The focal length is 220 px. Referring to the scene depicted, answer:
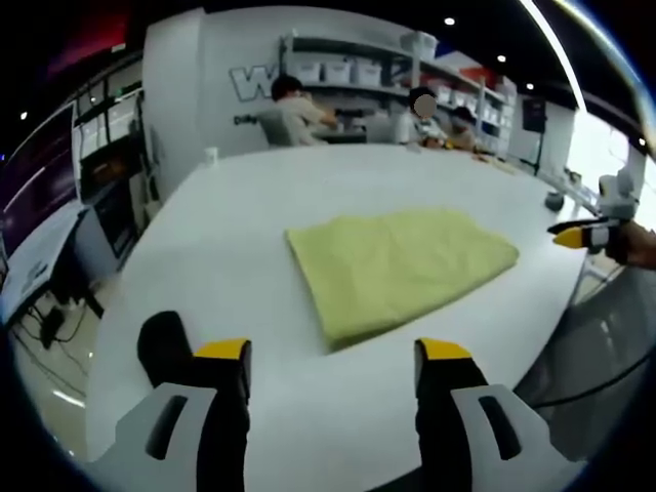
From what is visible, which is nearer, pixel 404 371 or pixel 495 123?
pixel 404 371

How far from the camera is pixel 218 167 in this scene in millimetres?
790

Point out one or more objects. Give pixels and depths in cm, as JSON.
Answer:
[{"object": "soft yellow-green garment", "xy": [399, 269], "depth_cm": 28.7}, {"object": "smooth white table", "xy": [236, 215], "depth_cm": 42.0}]

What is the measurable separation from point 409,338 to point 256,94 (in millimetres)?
2828

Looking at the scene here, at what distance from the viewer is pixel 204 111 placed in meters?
1.85

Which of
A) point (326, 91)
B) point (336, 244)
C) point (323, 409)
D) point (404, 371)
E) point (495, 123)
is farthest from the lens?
point (495, 123)

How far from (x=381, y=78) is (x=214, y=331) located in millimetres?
3432

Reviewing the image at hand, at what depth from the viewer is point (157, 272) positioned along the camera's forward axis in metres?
0.27

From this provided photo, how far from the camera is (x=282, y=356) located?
7.37 inches

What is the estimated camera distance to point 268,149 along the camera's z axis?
2482 millimetres

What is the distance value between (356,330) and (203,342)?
0.17 metres

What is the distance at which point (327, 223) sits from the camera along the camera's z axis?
1.248 ft

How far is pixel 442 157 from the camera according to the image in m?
1.04

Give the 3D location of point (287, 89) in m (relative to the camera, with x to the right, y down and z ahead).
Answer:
(-0.333, -1.158, 1.291)

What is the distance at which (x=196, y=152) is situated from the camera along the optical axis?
6.318 ft

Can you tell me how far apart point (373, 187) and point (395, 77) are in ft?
10.24

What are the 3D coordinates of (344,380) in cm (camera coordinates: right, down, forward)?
(1.1, 12.0, 16.8)

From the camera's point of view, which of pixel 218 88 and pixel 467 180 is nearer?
pixel 467 180
